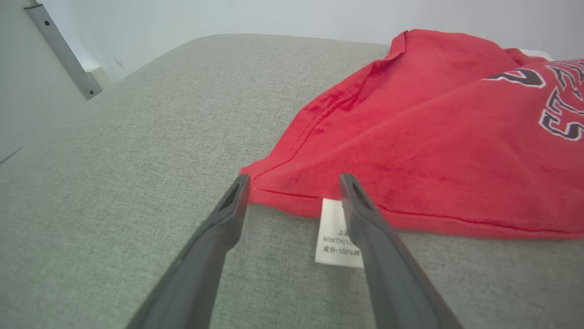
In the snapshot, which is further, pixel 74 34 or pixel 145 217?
pixel 74 34

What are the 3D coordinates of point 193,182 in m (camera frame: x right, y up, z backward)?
(-0.072, -0.006, -0.162)

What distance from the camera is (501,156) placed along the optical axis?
14.3 cm

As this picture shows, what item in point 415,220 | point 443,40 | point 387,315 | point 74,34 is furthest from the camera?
point 74,34

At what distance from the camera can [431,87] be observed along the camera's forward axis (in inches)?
8.21

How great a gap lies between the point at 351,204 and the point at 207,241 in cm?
5.6

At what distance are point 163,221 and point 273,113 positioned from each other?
0.125 meters

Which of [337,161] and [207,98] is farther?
[207,98]

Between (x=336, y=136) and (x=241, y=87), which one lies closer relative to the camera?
(x=336, y=136)

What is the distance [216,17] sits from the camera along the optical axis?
1.859 ft

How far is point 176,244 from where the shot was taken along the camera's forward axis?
0.451 feet

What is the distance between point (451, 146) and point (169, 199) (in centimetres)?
20.0

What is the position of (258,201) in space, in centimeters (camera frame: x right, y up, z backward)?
(-2.1, -1.6, -13.6)

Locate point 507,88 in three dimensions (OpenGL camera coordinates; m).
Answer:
(0.178, 0.071, -0.175)

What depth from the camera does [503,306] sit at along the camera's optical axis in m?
0.110

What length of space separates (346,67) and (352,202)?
225mm

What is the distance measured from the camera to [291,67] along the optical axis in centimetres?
26.5

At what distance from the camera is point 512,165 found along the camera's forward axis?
0.459 ft

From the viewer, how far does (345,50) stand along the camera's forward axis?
30.7 cm

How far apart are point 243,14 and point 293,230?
61.1 cm

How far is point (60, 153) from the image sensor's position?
19.4 cm

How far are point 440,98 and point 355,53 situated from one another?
165 millimetres

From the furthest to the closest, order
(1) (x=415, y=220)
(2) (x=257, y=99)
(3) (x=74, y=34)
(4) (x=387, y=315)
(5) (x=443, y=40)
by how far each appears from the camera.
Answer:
(3) (x=74, y=34) → (5) (x=443, y=40) → (2) (x=257, y=99) → (1) (x=415, y=220) → (4) (x=387, y=315)
